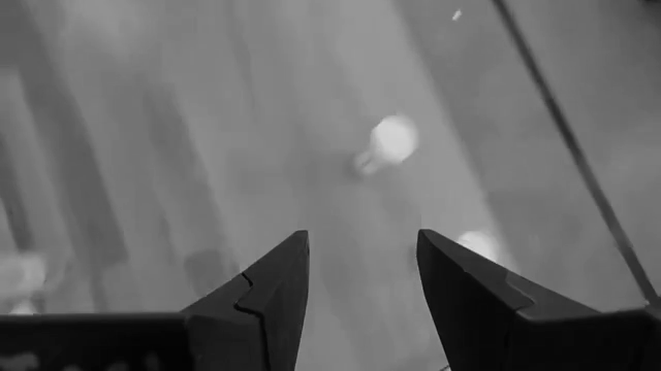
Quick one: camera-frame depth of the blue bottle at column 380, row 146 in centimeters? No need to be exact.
approx. 19 cm

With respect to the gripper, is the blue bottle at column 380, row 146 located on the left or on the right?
right

